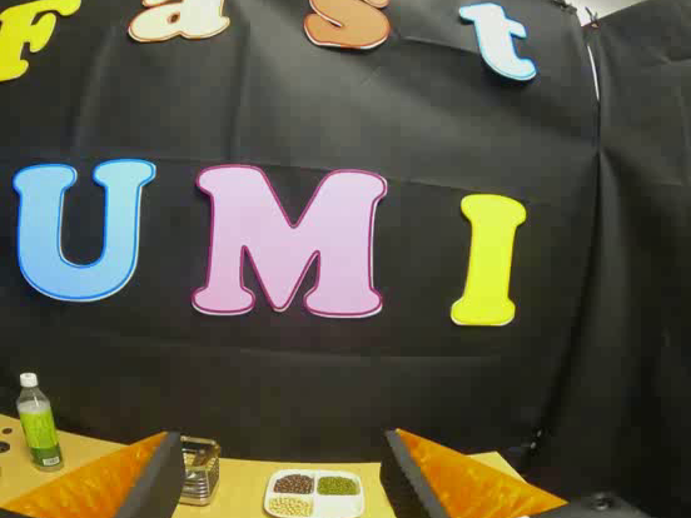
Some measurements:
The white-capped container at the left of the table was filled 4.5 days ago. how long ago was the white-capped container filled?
It was filled 4.5 days ago.
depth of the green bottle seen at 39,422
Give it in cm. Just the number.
49.4
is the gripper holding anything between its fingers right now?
No, nothing's gripped.
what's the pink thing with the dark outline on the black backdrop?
a cutout letter M
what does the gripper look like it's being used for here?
It seems to be working at a table with items set out on it, possibly to pick something up, though nothing is held yet.
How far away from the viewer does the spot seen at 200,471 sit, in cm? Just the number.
51.7
